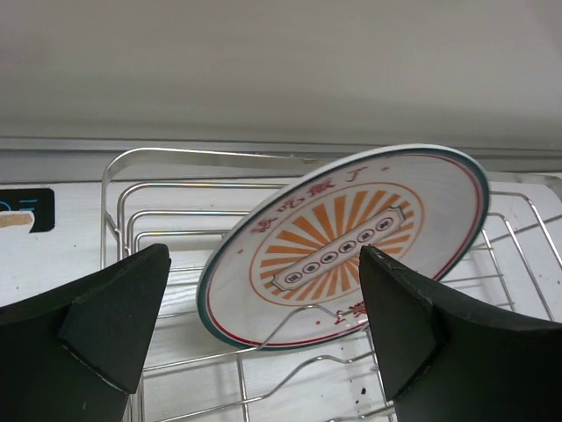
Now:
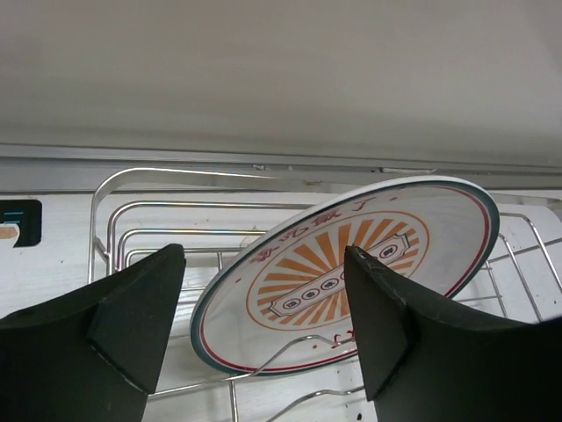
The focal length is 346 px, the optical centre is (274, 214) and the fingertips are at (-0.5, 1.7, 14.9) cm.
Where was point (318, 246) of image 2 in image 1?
[315, 218]
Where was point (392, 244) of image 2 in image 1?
[388, 217]
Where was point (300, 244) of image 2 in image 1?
[298, 216]
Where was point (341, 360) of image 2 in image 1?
[344, 337]
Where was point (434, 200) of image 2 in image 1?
[425, 170]
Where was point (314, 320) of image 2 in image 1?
[316, 295]
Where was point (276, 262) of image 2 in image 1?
[276, 234]
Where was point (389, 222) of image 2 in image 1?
[383, 194]
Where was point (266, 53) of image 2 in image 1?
[261, 41]
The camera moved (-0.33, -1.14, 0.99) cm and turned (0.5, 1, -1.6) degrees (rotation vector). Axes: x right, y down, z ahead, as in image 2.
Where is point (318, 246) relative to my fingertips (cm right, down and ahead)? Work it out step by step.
Same point in image 1: (315, 218)
Lens distortion: small
With the camera's turn undone = (315, 218) rotated by (-0.5, -1, 1.6) degrees = (309, 222)
Parallax in y = 222 - 246 = -24 px
Pixels from centre = 222 - 214 = 8 px
Depth = (focal length × move down - pixels from centre × move ahead) / parallax = (346 × (-1.14) - 8 × 0.99) / (-24) = (-394.44 - 7.92) / (-24) = -402.36 / (-24) = 16.8 cm
Right of the camera = (x - centre x) × depth / focal length = (318 - 274) × 16.8 / 346 = 2.1 cm
Down from the camera = (y - centre y) × depth / focal length = (246 - 214) × 16.8 / 346 = 1.6 cm
Offset = (right, down, depth) - fingertips = (2.1, 1.6, 16.8) - (-0.5, 1.7, 14.9) = (2.6, -0.1, 1.9) cm
Is that point where the fingertips would close? maybe
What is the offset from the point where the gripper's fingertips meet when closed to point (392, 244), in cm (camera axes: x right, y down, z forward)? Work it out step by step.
Same point in image 1: (388, 217)
Lens distortion: small
With the camera's turn undone = (388, 217) rotated by (-0.5, -1, 1.6) degrees = (381, 223)
Parallax in y = 223 - 244 = -21 px
Pixels from centre = 223 - 214 = 9 px
Depth = (focal length × move down - pixels from centre × move ahead) / parallax = (346 × (-1.14) - 9 × 0.99) / (-21) = (-394.44 - 8.91) / (-21) = -403.35 / (-21) = 19.2 cm
Right of the camera = (x - centre x) × depth / focal length = (392 - 274) × 19.2 / 346 = 6.5 cm
Down from the camera = (y - centre y) × depth / focal length = (244 - 214) × 19.2 / 346 = 1.7 cm
Offset = (right, down, depth) - fingertips = (6.5, 1.7, 19.2) - (-0.5, 1.7, 14.9) = (7.0, 0.0, 4.3) cm
Is that point where the fingertips would close? no
